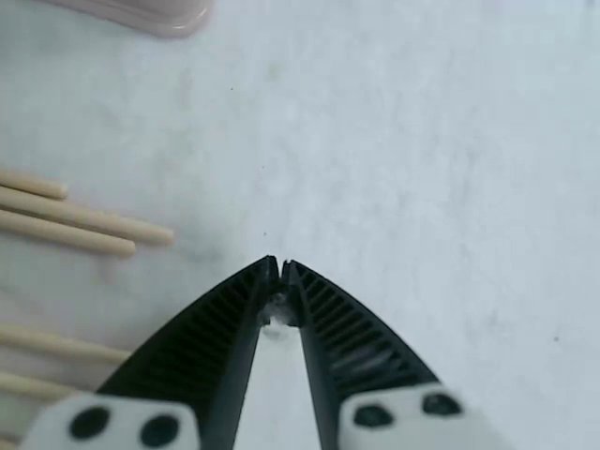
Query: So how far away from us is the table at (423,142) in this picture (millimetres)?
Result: approximately 229 millimetres
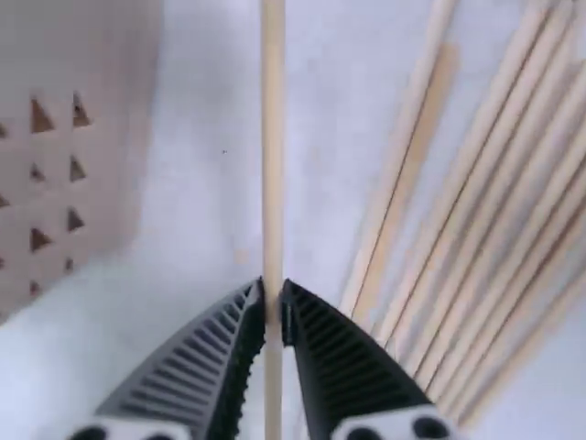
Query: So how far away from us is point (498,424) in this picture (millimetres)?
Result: approximately 185 millimetres
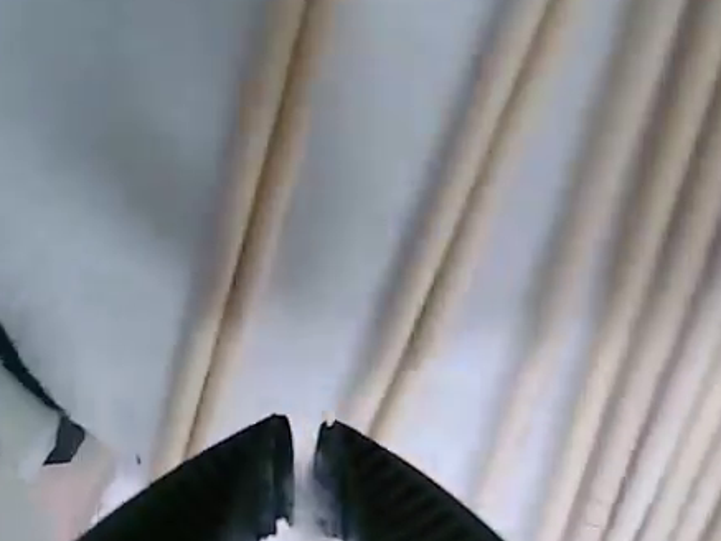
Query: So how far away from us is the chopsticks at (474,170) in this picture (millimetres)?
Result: approximately 147 millimetres
